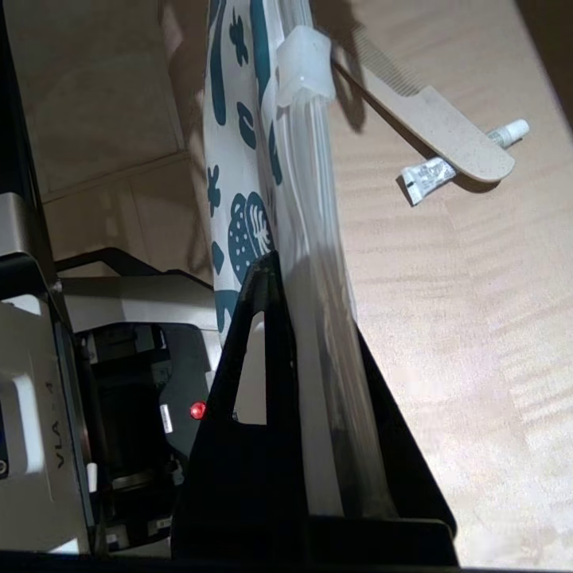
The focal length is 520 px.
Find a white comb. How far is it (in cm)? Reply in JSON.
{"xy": [408, 98], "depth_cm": 27.4}
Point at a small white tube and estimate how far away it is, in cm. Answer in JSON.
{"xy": [426, 176], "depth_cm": 26.6}
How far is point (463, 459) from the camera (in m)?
0.241
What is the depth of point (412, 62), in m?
0.292
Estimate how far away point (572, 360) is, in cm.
24.7
